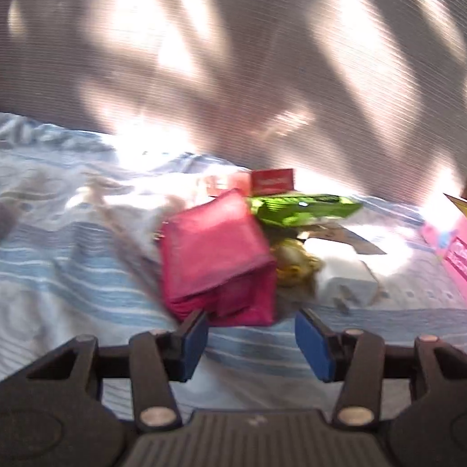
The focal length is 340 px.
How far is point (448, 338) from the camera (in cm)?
25.4
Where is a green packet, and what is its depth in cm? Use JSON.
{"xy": [284, 208], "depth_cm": 25.0}
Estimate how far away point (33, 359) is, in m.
0.133
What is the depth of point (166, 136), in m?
0.398
